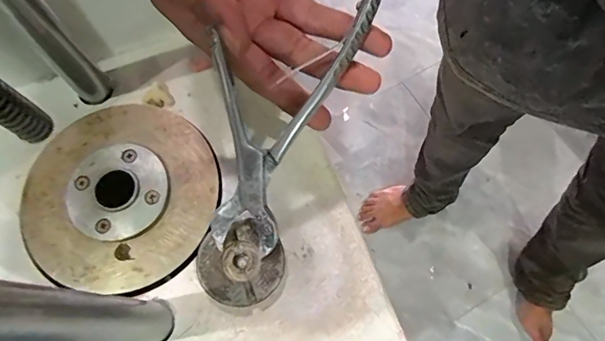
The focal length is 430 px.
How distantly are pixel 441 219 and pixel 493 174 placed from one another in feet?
0.640

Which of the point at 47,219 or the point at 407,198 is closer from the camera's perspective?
the point at 47,219

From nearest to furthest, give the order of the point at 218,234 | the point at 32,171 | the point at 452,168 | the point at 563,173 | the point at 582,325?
the point at 218,234 → the point at 32,171 → the point at 452,168 → the point at 582,325 → the point at 563,173

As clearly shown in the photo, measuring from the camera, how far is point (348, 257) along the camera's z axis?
282 mm

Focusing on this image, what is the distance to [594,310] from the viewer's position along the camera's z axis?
1.023 m

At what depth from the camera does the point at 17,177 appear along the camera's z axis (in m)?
0.302

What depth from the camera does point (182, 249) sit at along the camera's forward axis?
0.281 meters

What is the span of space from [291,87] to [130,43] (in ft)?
0.527

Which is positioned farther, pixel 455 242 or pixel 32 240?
pixel 455 242

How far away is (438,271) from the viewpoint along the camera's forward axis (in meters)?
1.048

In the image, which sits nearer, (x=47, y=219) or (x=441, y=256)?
(x=47, y=219)

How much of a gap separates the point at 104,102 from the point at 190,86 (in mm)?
65

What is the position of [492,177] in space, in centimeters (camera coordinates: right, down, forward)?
(50.3, 1.9, 113.8)

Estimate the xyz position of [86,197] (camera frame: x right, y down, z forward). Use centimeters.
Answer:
(-14.3, 1.8, 28.6)

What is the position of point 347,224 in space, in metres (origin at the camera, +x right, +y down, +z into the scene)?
(0.030, 0.036, 0.291)

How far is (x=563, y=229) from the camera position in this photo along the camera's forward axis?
0.799m

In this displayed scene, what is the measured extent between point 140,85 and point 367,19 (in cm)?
18.9

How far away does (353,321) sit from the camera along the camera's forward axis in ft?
0.877

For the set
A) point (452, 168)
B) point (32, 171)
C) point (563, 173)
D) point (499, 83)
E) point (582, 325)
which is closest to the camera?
point (32, 171)

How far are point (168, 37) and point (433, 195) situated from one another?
77.8 cm

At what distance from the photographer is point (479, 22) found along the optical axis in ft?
1.500

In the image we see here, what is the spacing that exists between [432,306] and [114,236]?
90.7 centimetres

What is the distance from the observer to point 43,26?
287 millimetres
